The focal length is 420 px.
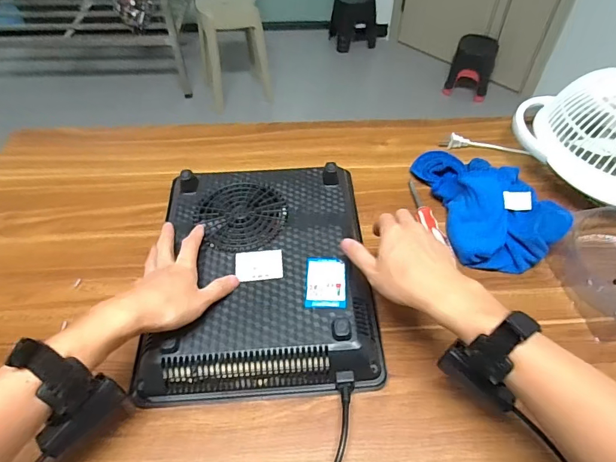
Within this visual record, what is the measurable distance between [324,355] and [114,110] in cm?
210.3

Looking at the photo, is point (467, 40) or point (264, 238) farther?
point (467, 40)

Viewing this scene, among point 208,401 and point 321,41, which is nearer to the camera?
point 208,401

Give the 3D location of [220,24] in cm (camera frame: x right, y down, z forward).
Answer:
(-37.9, -90.2, 183.6)

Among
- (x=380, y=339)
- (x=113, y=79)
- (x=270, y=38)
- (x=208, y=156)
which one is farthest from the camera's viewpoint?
(x=270, y=38)

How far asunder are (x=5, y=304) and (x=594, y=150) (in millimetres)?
826

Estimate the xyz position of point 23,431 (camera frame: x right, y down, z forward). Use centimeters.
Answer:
(-20.5, 14.5, 30.8)

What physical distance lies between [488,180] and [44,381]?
55.1 centimetres

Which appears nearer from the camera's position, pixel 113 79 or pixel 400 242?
pixel 400 242

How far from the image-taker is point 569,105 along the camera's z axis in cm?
63.1

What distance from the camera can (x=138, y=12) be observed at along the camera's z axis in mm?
1986

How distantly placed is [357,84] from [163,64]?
1122 mm

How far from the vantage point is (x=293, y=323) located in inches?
17.88

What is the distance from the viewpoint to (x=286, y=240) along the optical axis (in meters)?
0.53

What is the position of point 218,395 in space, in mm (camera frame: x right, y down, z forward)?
(-96, 178, 454)

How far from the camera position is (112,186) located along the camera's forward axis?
654 millimetres

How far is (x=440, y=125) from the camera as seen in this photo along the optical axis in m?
0.78

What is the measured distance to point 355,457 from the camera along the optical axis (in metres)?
0.42

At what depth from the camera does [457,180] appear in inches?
23.89

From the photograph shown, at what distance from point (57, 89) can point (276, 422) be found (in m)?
2.23

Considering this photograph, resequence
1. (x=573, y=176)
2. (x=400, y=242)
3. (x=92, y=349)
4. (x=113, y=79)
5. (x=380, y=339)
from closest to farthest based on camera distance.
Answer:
(x=92, y=349) < (x=400, y=242) < (x=380, y=339) < (x=573, y=176) < (x=113, y=79)

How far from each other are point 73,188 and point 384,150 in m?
0.50

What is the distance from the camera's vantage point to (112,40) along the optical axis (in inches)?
79.96
